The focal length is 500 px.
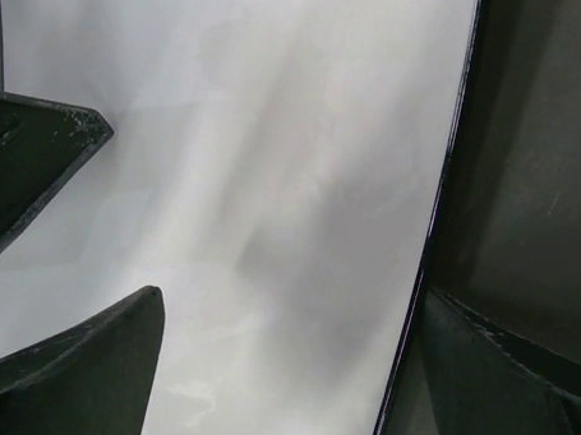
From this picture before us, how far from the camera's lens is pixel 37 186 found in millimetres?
172

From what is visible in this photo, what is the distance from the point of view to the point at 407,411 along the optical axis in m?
0.153

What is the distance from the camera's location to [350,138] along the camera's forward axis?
0.156 metres

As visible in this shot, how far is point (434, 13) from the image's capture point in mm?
139

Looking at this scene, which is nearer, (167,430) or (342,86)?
(342,86)

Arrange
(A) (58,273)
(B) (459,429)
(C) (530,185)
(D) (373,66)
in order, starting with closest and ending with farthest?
(B) (459,429)
(C) (530,185)
(D) (373,66)
(A) (58,273)

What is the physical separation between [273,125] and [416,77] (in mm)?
50

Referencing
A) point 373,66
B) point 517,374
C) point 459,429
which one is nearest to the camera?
point 517,374

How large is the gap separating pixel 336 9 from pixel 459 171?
62mm

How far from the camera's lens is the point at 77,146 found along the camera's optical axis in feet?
0.618

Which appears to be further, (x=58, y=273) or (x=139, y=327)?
(x=58, y=273)

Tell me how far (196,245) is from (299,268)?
0.046m

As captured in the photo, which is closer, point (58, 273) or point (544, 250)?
point (544, 250)

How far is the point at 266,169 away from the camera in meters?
0.172

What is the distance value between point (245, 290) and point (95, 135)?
0.084m

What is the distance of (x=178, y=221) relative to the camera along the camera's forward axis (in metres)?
0.196

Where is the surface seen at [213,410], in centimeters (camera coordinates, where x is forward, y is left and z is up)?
(19.6, 3.0, -7.6)

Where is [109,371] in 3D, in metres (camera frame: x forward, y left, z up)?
(0.104, 0.038, -0.032)

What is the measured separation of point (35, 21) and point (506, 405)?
253 mm

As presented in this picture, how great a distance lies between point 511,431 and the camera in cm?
8.3

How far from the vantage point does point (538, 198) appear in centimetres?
12.8

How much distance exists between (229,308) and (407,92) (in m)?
0.100

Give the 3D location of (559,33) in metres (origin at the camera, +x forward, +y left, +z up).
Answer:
(0.123, -0.067, 0.046)
